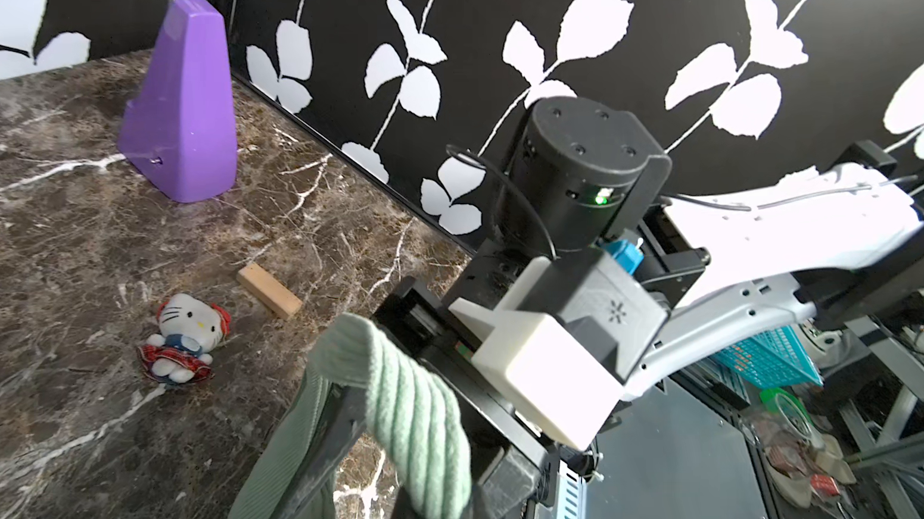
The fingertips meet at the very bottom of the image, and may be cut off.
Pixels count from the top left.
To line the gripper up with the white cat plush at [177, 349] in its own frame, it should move 23.8 centimeters to the left and 12.9 centimeters down.
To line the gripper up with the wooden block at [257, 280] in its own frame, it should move 21.6 centimeters to the left and 12.6 centimeters down.
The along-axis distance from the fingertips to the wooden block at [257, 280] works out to 35.1 centimeters.
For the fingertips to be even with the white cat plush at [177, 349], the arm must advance 23.0 centimeters.
